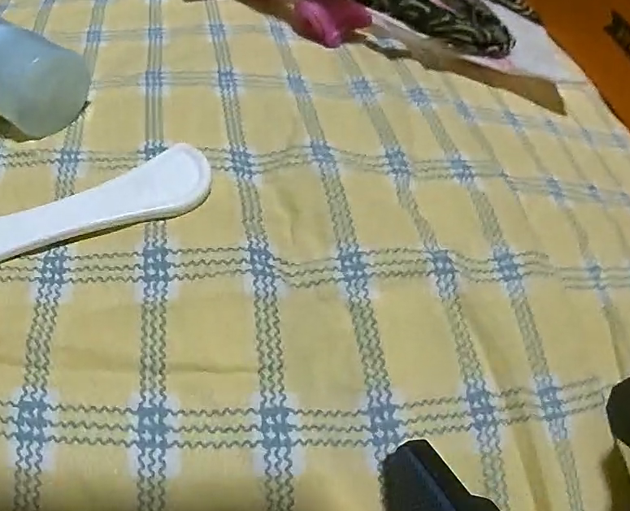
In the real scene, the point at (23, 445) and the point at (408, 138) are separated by 17.1 cm, point to point.
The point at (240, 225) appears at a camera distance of 15.0 cm.
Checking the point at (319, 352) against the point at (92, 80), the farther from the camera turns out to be the point at (92, 80).
